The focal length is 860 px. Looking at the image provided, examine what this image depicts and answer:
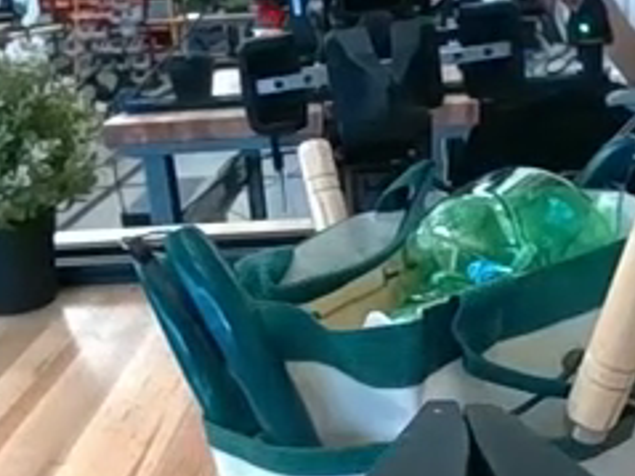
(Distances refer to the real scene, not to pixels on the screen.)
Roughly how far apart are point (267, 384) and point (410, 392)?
1.81 inches

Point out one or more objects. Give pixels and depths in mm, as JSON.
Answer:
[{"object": "green spray bottle", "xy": [522, 232], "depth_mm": 348}]

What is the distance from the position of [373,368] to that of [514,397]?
0.049 m

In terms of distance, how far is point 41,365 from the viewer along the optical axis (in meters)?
0.567

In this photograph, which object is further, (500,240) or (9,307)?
(9,307)

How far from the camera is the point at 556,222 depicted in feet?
1.147

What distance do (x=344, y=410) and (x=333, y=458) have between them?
0.65 inches

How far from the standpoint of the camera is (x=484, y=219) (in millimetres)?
354

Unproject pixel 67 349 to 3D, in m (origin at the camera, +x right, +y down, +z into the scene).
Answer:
(-0.168, 0.076, 0.592)

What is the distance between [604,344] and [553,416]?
3.0cm

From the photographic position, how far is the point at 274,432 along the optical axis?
0.276 m

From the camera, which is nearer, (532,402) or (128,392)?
(532,402)

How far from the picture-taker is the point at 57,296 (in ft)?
2.289

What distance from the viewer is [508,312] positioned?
0.280m

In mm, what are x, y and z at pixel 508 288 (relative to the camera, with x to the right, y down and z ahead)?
(63, 17, 279)

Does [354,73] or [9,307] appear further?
[9,307]

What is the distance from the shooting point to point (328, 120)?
577 mm

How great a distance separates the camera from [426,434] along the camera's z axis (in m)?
0.093
